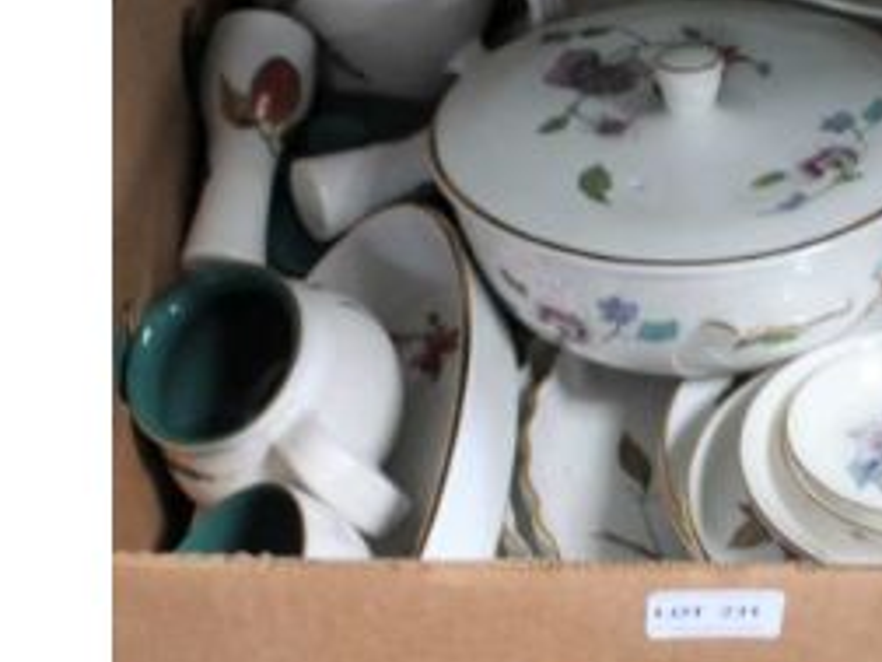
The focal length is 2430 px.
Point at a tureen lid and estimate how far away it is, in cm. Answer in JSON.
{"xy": [691, 131], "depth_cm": 103.7}
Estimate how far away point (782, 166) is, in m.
1.02
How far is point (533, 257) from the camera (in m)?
1.01
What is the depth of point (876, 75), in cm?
107.0
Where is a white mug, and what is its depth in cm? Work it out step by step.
Position in the image: (271, 390)
Edge pixels: (141, 320), (407, 502)
Apparent size = sqrt((407 - 141)**2 + (502 - 320)**2) = 322 px
Actual size ~ 13.5 cm
Distance from the camera = focal length * actual size / apparent size = 2430 * 13.5 / 322 = 101.9 cm
